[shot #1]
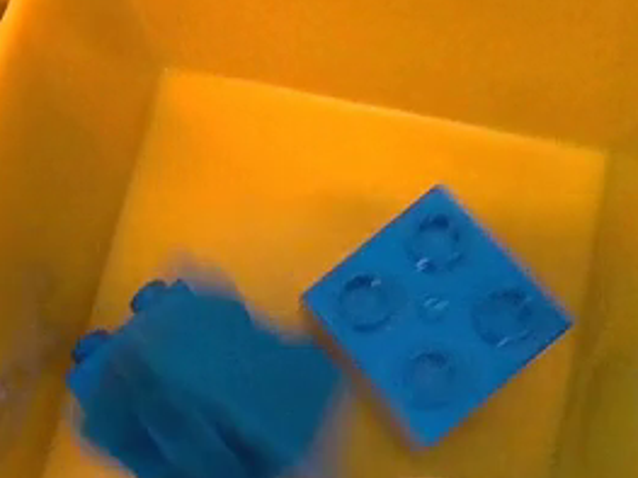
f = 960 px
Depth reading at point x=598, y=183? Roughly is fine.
Approx. 0.21 m.
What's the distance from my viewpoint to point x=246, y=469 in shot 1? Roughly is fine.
Approx. 0.17 m.
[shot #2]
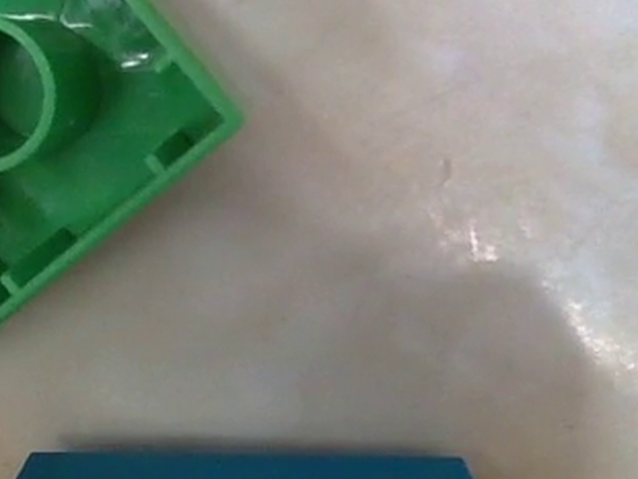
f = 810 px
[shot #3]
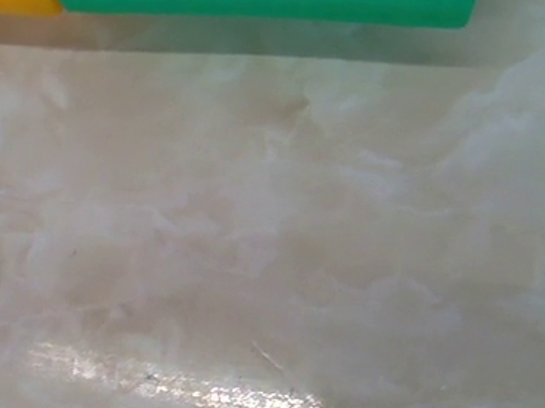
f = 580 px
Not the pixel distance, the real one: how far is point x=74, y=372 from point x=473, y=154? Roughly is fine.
Approx. 0.14 m.
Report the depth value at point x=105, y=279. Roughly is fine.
Approx. 0.18 m.
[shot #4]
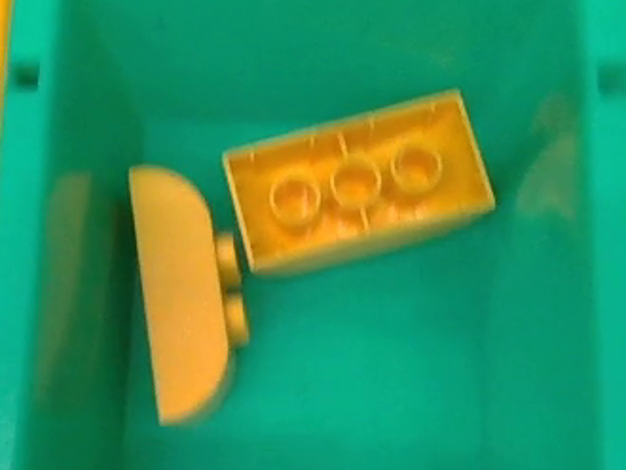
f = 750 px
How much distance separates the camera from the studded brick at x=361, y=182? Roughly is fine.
Approx. 0.20 m.
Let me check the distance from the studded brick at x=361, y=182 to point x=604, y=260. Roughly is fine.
Approx. 0.07 m.
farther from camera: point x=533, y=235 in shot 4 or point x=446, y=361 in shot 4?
Point x=446, y=361 in shot 4.
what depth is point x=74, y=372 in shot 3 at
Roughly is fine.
Approx. 0.17 m.
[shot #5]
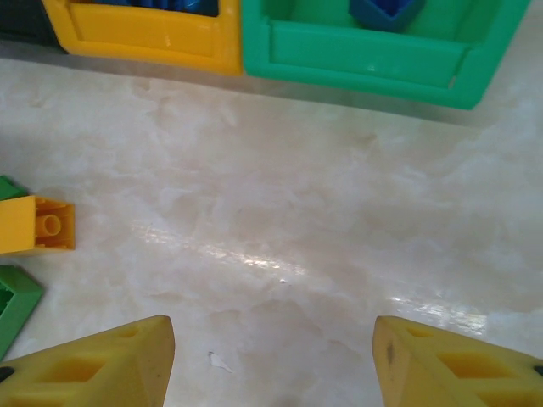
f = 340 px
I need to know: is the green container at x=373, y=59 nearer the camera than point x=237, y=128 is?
Yes.
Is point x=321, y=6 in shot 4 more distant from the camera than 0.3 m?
No.
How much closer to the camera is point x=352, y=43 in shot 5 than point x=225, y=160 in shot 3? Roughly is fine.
0.03 m.
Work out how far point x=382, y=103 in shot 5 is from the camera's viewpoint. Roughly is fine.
Approx. 0.20 m.
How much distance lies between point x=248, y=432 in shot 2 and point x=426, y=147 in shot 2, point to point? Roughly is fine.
Approx. 0.04 m.
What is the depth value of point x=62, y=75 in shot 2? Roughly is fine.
Approx. 0.07 m.
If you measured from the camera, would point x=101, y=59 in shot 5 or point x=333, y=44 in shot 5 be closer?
Point x=333, y=44 in shot 5.
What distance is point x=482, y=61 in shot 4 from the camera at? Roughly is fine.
Approx. 0.18 m.
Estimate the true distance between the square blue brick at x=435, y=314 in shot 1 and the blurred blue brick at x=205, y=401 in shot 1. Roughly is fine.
Approx. 0.04 m.
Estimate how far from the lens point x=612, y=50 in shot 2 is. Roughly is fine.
Approx. 0.09 m.
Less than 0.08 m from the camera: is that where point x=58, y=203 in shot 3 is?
No.
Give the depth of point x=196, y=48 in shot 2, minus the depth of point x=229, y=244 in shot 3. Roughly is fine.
-0.10 m.
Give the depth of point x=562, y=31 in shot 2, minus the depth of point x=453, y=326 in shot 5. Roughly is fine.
-0.09 m.
